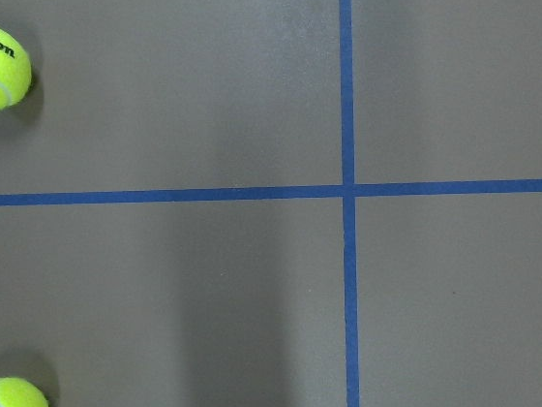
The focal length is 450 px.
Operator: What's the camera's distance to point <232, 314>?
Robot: Close to 14.7 inches.
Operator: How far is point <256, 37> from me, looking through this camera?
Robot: I'd say 15.0 inches.
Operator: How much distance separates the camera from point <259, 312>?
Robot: 14.6 inches.
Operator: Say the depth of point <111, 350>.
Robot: It's 15.0 inches away.
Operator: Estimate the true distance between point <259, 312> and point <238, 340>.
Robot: About 1.2 inches, straight-line.
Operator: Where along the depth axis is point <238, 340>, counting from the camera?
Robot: Roughly 14.6 inches.
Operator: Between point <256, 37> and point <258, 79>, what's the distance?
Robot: roughly 1.4 inches
